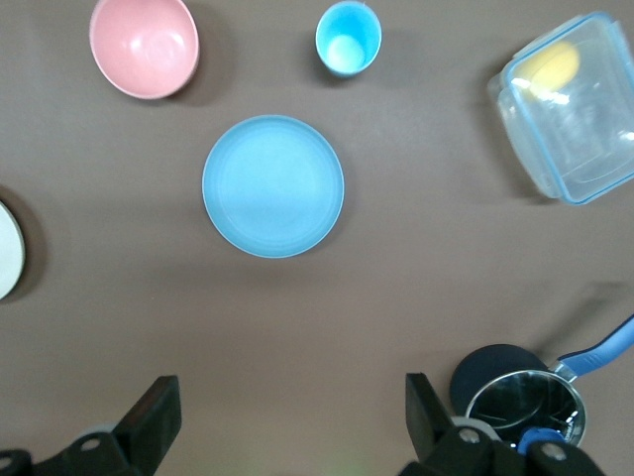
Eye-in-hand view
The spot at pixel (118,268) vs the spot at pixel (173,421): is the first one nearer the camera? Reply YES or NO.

NO

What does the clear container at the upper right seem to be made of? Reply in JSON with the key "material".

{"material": "clear plastic or glass"}

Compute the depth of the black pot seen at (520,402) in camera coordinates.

0.585 m

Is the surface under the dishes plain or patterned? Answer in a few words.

Plain, with no pattern

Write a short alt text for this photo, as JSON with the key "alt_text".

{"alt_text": "Overhead view of a pink bowl, a blue cup, a blue plate, a clear container and a dark pot with a blue handle on a grey-brown surface, with black gripper fingers at the bottom edge"}

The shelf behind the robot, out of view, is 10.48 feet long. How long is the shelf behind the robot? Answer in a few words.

10.48 feet

